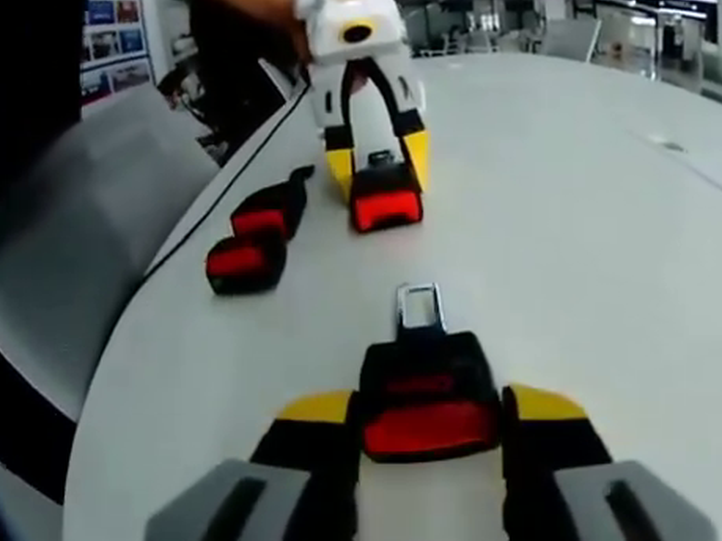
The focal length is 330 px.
Need the farther of pixel (573, 36) and pixel (430, 22) from the camera. Reply in plain English. Answer: Of pixel (573, 36) and pixel (430, 22), the one with the larger depth is pixel (430, 22).
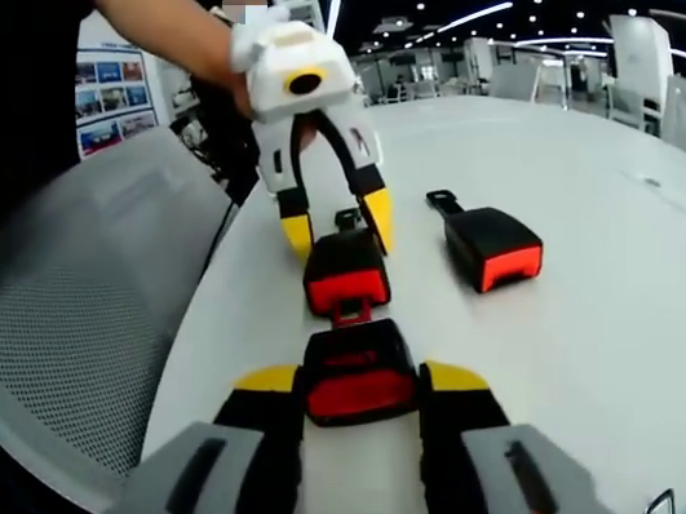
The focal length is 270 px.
Need the farther of pixel (191, 98) and pixel (383, 202) from the camera. Reply in plain English. Answer: Of pixel (191, 98) and pixel (383, 202), the one with the larger depth is pixel (191, 98).
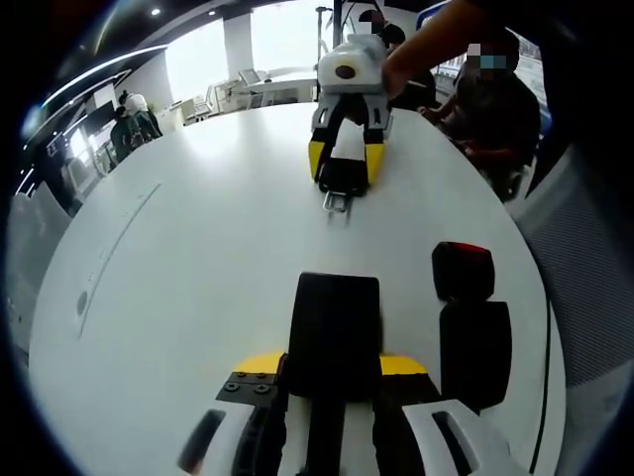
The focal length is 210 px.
Need the farther of pixel (210, 285) and pixel (318, 160) from the camera. Reply in plain English. Answer: Of pixel (210, 285) and pixel (318, 160), the one with the larger depth is pixel (318, 160).
